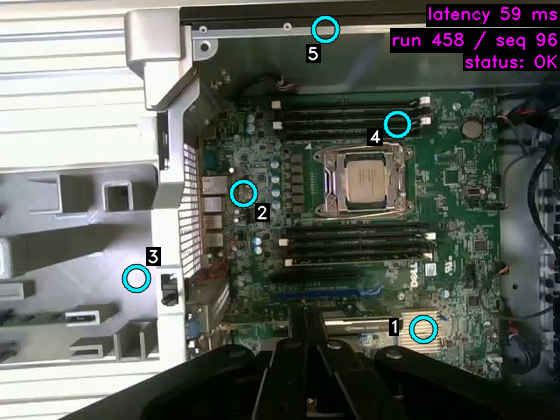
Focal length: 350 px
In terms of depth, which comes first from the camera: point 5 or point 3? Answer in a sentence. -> Of point 5 and point 3, nearest the camera position is point 5.
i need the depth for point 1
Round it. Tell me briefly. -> The camera depth at point 1 is 0.35m.
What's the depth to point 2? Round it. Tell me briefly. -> Point 2 is at a depth of 0.36m.
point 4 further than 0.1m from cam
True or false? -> True.
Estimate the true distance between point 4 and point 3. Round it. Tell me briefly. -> The distance separating point 4 and point 3 is roughly 0.32m.
